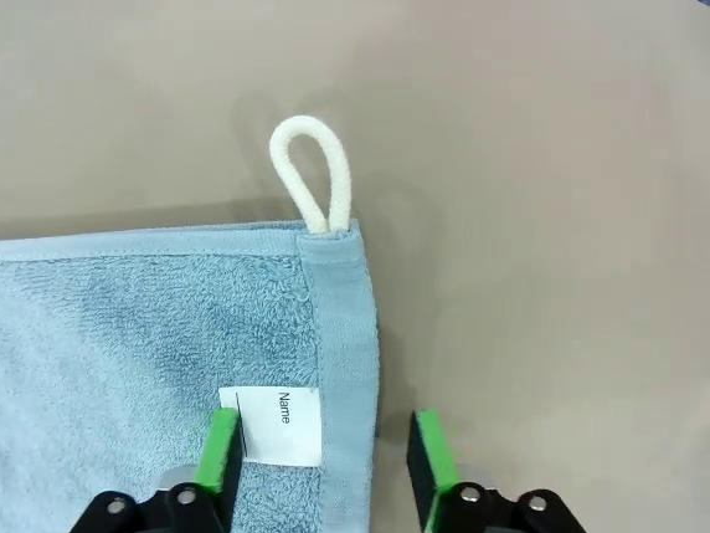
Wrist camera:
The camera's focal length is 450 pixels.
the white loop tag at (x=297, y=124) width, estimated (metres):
0.019
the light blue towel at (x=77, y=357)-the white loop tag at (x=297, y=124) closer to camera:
white loop tag
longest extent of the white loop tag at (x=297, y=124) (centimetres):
3.6
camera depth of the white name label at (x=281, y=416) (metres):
0.150
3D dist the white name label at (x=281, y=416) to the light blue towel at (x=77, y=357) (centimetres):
8.2
